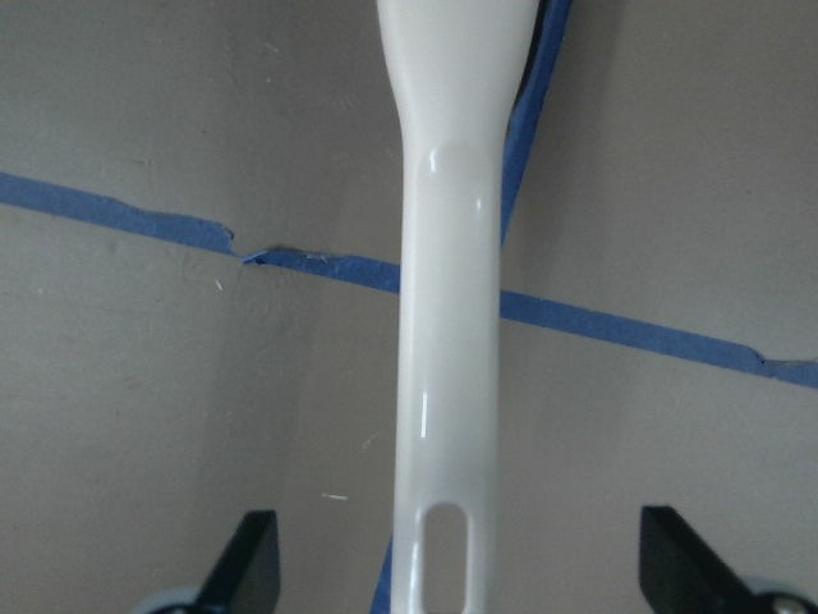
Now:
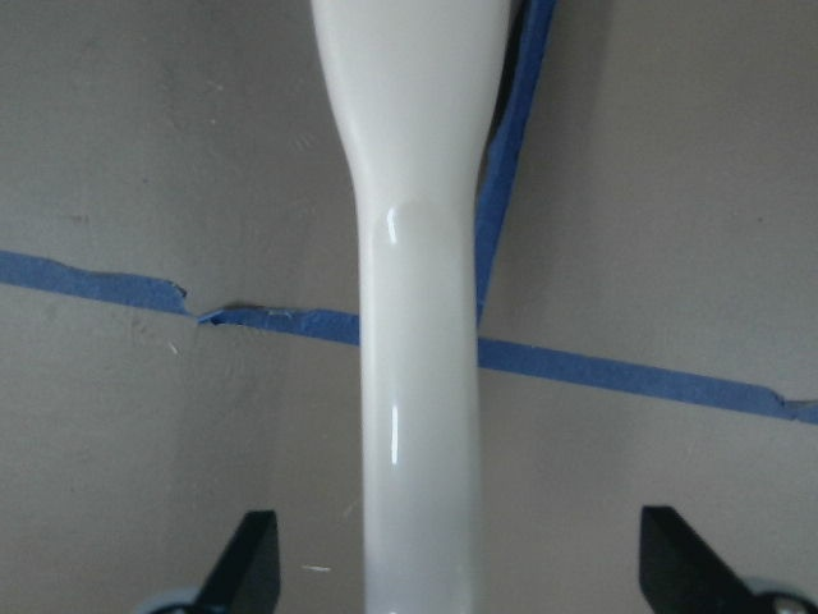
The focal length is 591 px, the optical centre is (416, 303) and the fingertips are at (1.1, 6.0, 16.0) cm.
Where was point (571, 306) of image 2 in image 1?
[578, 263]
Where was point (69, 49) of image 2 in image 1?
[145, 9]
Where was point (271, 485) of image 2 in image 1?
[299, 416]
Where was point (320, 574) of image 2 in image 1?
[337, 502]
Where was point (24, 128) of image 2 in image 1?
[100, 79]
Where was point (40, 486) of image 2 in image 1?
[88, 409]
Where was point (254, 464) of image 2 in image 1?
[285, 396]
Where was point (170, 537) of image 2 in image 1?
[203, 462]
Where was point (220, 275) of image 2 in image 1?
[265, 220]
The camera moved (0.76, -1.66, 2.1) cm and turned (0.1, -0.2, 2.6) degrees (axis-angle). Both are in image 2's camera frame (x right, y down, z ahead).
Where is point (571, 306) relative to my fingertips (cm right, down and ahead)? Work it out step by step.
In image 1: (578, 263)
Lens distortion: small
Without the rotation = (578, 263) rotated by (-0.1, 0.2, -2.6) degrees = (578, 257)
Parallax in y = 257 - 306 = -49 px
Pixels from centre = 257 - 303 = -46 px
Depth = (focal length × move down - pixels from centre × move ahead) / parallax = (591 × (-1.66) - (-46) × 2.1) / (-49) = (-981.06 - (-96.6)) / (-49) = -884.46 / (-49) = 18.1 cm
Right of the camera = (x - centre x) × depth / focal length = (571 - 416) × 18.1 / 591 = 4.7 cm
Down from the camera = (y - centre y) × depth / focal length = (306 - 303) × 18.1 / 591 = 0.1 cm
Offset = (right, down, depth) - fingertips = (4.7, 0.1, 18.1) - (1.1, 6.0, 16.0) = (3.6, -5.9, 2.1) cm
Between the fingers? no
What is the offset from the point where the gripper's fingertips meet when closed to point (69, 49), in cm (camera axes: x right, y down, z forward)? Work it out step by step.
In image 1: (145, 9)
Lens distortion: small
Without the rotation = (145, 9) rotated by (-0.1, 0.2, -2.6) degrees = (135, 23)
Parallax in x = 135 - 69 = 66 px
Pixels from centre = 135 - 416 = -281 px
Depth = (focal length × move right - pixels from centre × move ahead) / parallax = (591 × 0.76 - (-281) × 2.1) / 66 = (449.16 - (-590.1)) / 66 = 1039.26 / 66 = 15.7 cm
Right of the camera = (x - centre x) × depth / focal length = (69 - 416) × 15.7 / 591 = -9.2 cm
Down from the camera = (y - centre y) × depth / focal length = (49 - 303) × 15.7 / 591 = -6.7 cm
Offset = (right, down, depth) - fingertips = (-9.2, -6.7, 15.7) - (1.1, 6.0, 16.0) = (-10.3, -12.7, -0.3) cm
Between the fingers? no
